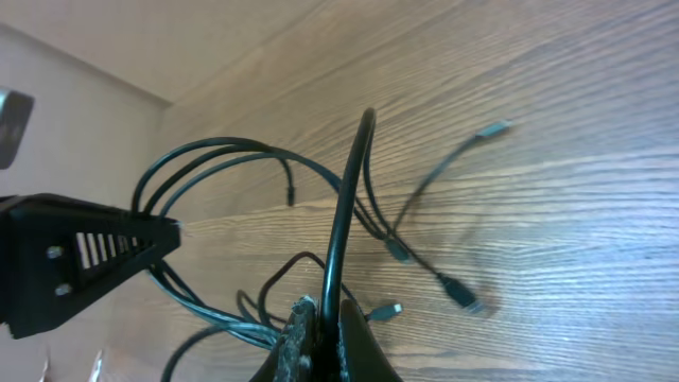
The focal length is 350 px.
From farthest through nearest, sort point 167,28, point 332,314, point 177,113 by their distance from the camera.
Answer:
point 177,113
point 167,28
point 332,314

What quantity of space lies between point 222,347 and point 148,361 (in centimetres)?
26.3

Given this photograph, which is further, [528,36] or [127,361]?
[127,361]

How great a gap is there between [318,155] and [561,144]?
0.30 meters

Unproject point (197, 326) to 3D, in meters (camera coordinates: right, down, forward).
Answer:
(-0.238, 0.235, 0.587)

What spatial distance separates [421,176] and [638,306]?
0.666 feet

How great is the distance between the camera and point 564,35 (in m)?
0.31

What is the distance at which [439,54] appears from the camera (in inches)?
15.82

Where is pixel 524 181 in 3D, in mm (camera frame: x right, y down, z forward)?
(165, -6, 301)

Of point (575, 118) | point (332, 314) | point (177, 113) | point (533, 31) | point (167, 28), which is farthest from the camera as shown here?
point (177, 113)

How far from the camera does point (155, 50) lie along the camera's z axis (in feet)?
2.57

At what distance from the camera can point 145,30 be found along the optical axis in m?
0.73

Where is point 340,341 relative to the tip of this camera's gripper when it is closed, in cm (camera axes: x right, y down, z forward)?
(0.1, -0.3, -2.3)

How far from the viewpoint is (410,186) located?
1.244 ft

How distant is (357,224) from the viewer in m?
0.41

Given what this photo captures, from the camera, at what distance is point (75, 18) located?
0.71 meters

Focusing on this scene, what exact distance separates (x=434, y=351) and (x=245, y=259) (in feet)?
1.09

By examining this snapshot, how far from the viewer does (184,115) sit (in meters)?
0.91

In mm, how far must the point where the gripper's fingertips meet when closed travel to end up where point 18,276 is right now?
168

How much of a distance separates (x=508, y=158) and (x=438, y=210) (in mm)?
81

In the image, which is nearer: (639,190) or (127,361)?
(639,190)

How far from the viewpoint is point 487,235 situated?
0.31m

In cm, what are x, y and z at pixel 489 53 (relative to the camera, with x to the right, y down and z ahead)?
(16.0, -14.2, 35.9)

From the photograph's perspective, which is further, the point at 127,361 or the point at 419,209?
the point at 127,361

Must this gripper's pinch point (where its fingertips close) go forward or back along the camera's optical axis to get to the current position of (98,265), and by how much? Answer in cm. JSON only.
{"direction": "forward", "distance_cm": 9.8}

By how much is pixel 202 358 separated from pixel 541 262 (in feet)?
1.70

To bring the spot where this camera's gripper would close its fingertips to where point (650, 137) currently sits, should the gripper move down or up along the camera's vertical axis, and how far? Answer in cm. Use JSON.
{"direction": "up", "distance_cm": 7.3}
